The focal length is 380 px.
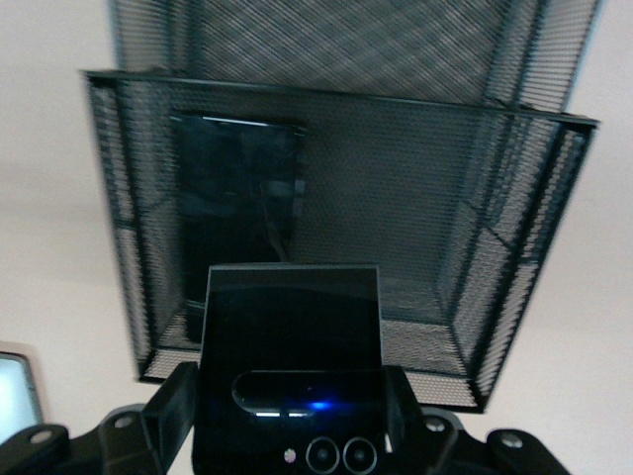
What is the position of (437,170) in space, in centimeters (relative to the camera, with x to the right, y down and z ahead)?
(10.7, -6.2, 34.6)

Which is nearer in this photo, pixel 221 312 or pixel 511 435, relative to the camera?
pixel 511 435

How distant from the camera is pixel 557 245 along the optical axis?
0.38 m

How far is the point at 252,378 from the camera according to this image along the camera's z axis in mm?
130

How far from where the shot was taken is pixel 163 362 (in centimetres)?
27.6

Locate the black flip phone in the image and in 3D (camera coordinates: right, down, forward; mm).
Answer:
[292, 371], at (-9, 45, 131)

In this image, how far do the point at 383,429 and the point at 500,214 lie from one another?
19.7 cm

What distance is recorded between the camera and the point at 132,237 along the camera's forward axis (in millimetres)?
240

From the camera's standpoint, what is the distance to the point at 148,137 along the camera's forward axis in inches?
8.68

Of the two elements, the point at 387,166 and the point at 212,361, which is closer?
the point at 212,361

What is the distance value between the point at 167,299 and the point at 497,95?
11.95 inches

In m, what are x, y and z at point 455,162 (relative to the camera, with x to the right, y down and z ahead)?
(0.122, -0.068, 0.342)

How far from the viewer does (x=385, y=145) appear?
1.113 feet

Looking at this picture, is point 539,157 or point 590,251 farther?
point 590,251

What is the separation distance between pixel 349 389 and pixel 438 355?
8.12 inches

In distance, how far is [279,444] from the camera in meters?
0.12

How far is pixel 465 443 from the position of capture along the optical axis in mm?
106
